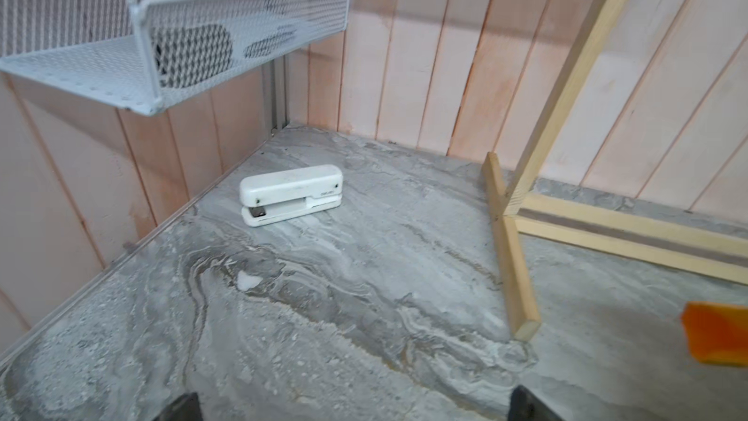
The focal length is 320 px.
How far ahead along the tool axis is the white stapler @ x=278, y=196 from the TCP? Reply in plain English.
About 21.9 cm.
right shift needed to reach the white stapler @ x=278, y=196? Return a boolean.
false
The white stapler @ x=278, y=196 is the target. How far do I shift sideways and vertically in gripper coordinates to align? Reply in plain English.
Move 7.2 cm to the left and 2.6 cm down.
